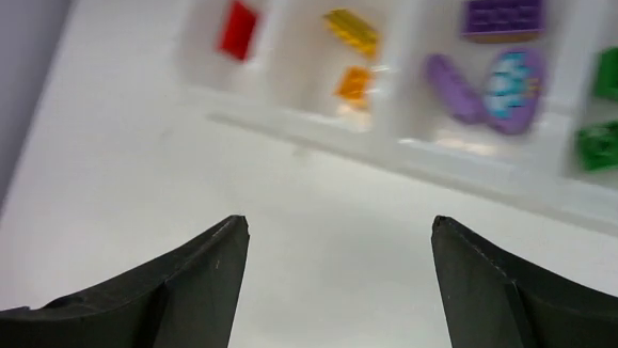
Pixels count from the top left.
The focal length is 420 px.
### A guess about which side of the yellow lego at pixel column 352, row 29 the red lego at pixel column 236, row 34 is on turned out incorrect. Which side was guessed, right or left?
(A) right
(B) left
A

### In the camera view, does sliding the yellow lego at pixel column 352, row 29 away from the red lego at pixel column 236, row 34 mean moving it right or left?
(A) right
(B) left
A

